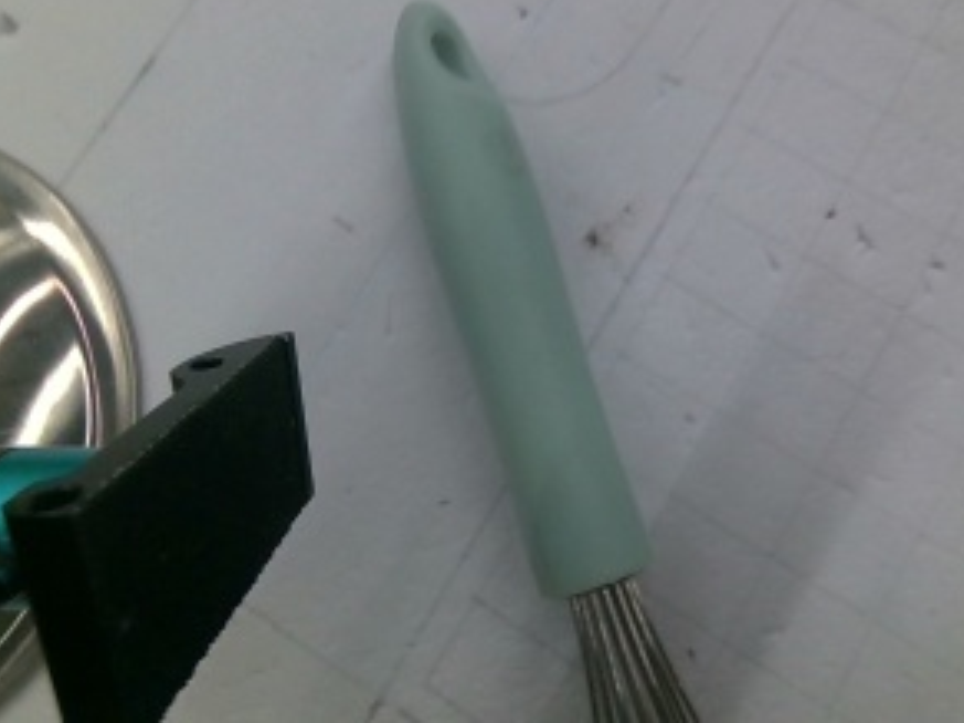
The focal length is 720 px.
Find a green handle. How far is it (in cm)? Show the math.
Position in the image: (482, 207)
Edge pixels: (454, 312), (561, 278)
Apparent size = sqrt((561 - 454)^2 + (312 - 278)^2) = 112 px
Real size ≈ 2.2 cm
Depth = focal length * real size / apparent size = 720 * 2.2 / 112 = 14.1 cm
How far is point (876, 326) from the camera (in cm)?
15.3
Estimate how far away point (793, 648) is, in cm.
14.2
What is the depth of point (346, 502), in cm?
15.0
